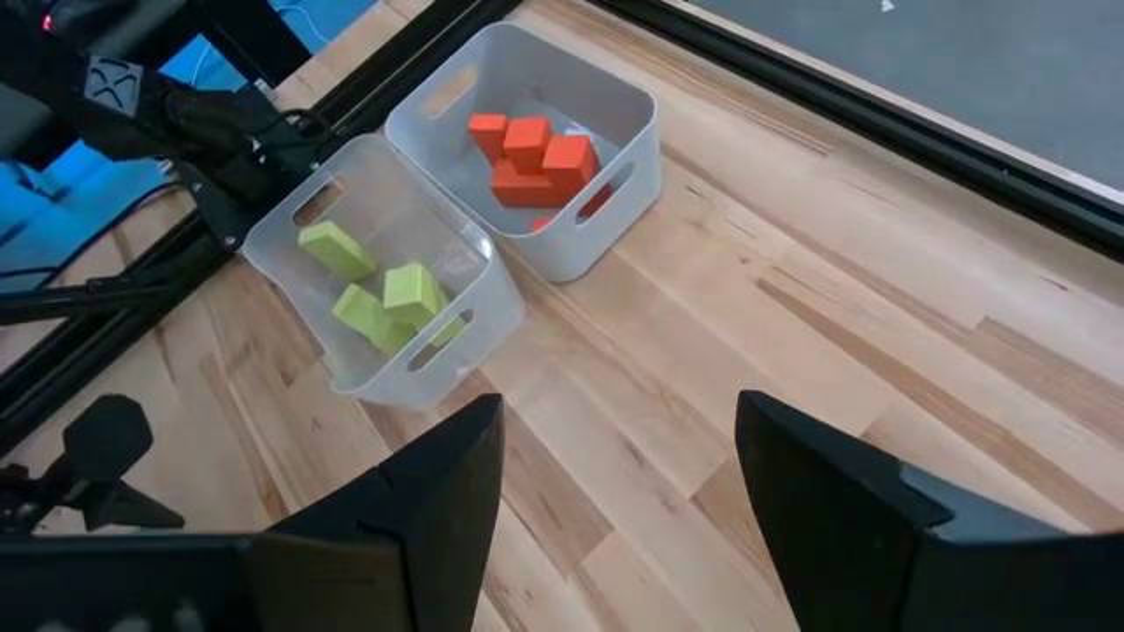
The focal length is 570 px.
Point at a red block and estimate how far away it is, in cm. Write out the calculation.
Location: (485, 123)
Opposite edges: (489, 114), (489, 160)
Span in pixels = 160 − 114 = 46 px
Actual span ≈ 3.7 cm
Distance = focal length × actual span ÷ span in pixels = 570 × 3.7 ÷ 46 = 45.8 cm
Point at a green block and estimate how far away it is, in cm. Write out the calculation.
Location: (325, 243)
Opposite edges: (306, 226), (368, 275)
Span in pixels = √((368 − 306)² + (275 − 226)²) = 79 px
Actual span ≈ 6.4 cm
Distance = focal length × actual span ÷ span in pixels = 570 × 6.4 ÷ 79 = 46.2 cm
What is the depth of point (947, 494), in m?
0.066
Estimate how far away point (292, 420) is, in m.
0.462
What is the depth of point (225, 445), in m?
0.472
